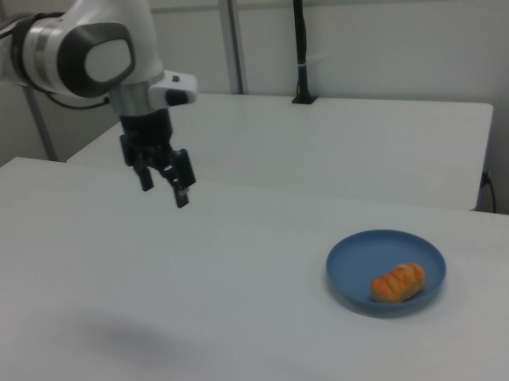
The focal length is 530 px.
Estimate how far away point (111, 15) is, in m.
0.677
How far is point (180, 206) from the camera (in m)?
0.860
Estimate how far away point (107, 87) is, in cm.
68.6
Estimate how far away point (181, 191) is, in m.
0.841
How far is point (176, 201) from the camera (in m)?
0.853
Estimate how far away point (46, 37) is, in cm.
65.6
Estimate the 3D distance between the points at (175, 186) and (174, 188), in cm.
0.7
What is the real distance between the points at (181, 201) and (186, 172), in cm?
6.0
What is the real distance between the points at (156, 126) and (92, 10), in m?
0.189
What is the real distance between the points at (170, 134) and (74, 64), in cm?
21.0
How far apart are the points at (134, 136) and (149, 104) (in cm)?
5.9
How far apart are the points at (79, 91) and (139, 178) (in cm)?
25.7
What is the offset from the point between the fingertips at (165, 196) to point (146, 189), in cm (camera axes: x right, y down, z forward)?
-3.6, -1.3, 2.3
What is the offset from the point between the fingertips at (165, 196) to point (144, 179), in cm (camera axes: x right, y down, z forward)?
-3.7, -3.0, 1.3
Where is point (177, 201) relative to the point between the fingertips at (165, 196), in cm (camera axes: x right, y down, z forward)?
2.5, 1.0, -4.5
